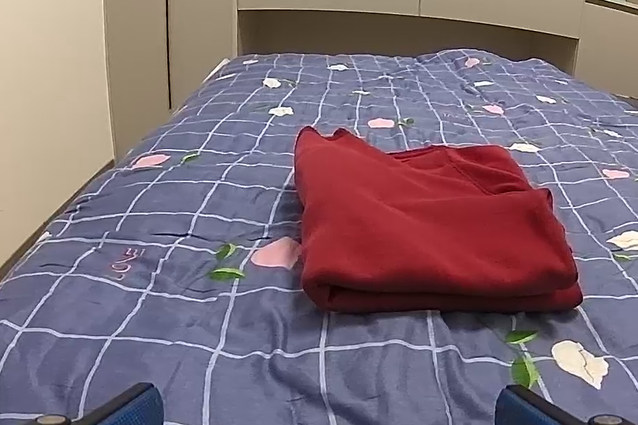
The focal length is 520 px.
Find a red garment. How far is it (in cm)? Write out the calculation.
Location: (431, 226)
Edge pixels: (300, 220), (558, 220)
Size in pixels = 558 - 300 = 258 px
Actual size ≈ 18.0 cm
Distance from the camera = focal length · actual size / size in pixels = 520 · 18.0 / 258 = 36.3 cm
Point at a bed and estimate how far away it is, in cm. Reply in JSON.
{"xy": [185, 338], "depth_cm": 30.2}
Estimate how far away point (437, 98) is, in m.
0.975
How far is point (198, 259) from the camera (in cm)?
39.4
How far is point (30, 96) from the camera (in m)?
1.352
